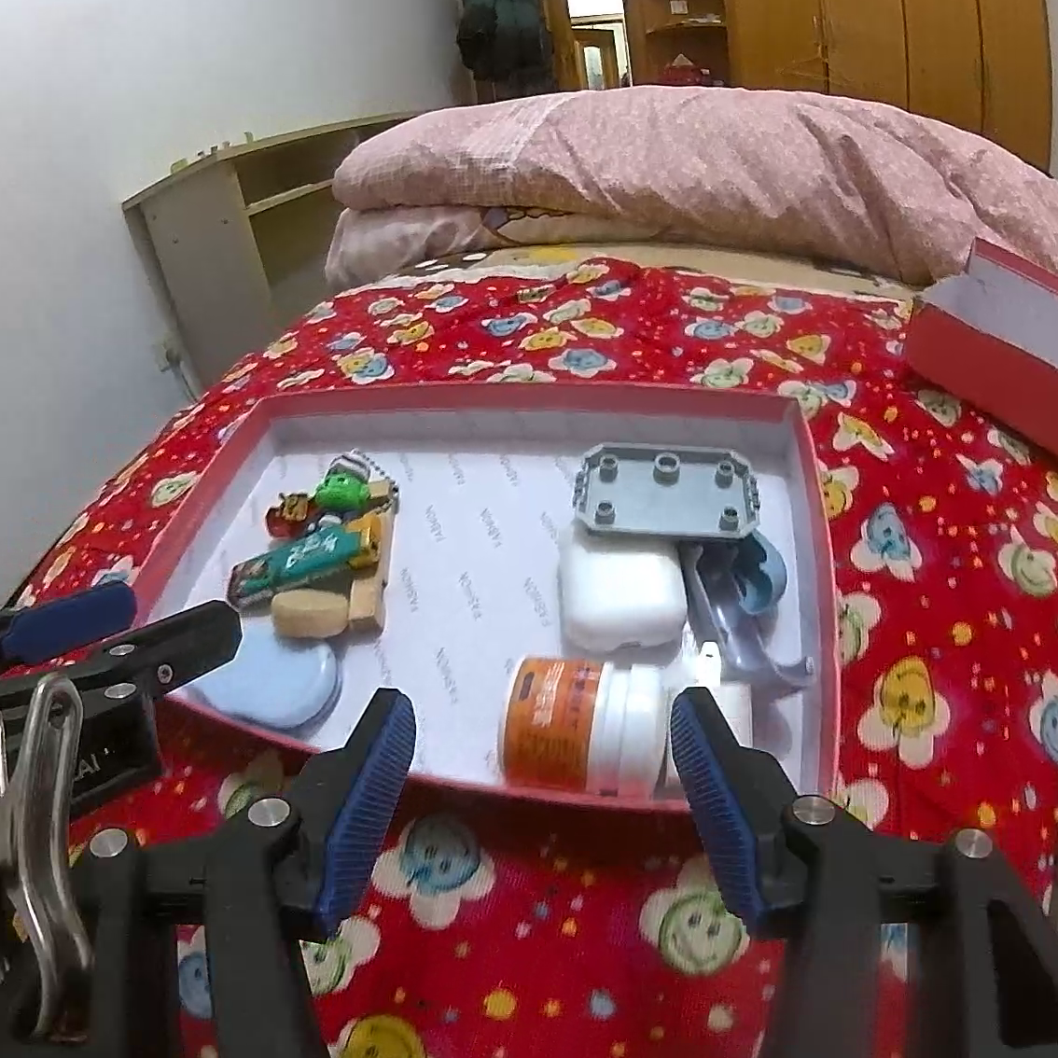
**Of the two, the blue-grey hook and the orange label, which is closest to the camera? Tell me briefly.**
The orange label, by the look of it.

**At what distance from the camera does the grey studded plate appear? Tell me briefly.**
Close to 0.214 m.

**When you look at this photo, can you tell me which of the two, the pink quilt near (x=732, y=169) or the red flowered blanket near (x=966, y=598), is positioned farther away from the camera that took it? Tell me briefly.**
It's the pink quilt.

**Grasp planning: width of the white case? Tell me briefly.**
About 0.043 m.

